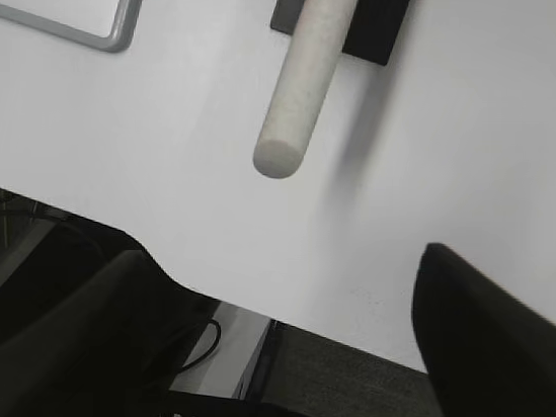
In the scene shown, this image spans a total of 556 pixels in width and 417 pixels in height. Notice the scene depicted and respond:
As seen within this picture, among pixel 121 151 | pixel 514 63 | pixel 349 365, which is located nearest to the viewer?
pixel 514 63

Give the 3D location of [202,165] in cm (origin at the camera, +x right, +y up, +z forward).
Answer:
(-5.1, 2.9, 33.7)

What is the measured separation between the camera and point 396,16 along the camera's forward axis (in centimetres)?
30.4

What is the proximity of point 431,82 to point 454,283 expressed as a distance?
0.246 m

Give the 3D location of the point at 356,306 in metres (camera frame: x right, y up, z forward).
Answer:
(0.055, -0.068, 0.348)

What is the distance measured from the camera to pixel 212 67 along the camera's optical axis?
0.323 meters

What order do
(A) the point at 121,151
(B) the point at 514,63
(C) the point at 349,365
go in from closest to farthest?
(B) the point at 514,63
(A) the point at 121,151
(C) the point at 349,365

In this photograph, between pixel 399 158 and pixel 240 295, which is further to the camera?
pixel 240 295

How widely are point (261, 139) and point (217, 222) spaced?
168mm

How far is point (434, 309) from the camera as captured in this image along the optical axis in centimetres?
10.3

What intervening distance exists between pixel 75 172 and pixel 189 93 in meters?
0.097

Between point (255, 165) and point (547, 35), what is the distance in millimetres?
223

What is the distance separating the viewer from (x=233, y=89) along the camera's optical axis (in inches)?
12.80

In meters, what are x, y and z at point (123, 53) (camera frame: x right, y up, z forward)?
(-0.102, 0.103, 0.327)

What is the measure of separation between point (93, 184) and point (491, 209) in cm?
26.8

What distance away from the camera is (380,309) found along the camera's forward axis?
13.67 inches

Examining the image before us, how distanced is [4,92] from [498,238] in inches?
13.56

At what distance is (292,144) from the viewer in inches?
7.02

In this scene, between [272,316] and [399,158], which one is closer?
[399,158]

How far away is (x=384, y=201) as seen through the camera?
33.0 centimetres

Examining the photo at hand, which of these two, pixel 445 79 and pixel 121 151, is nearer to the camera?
pixel 445 79

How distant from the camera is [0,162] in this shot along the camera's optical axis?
34.9 cm

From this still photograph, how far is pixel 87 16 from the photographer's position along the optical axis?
0.319m
